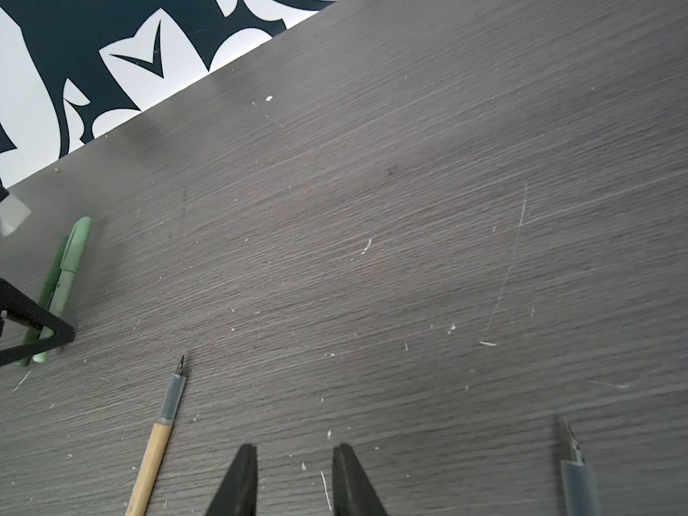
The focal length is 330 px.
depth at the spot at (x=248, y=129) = 33.5cm.
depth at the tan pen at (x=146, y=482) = 18.5cm.
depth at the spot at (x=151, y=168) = 36.1cm.
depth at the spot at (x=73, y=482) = 20.7cm.
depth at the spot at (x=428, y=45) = 30.9cm.
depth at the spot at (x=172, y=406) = 20.7cm.
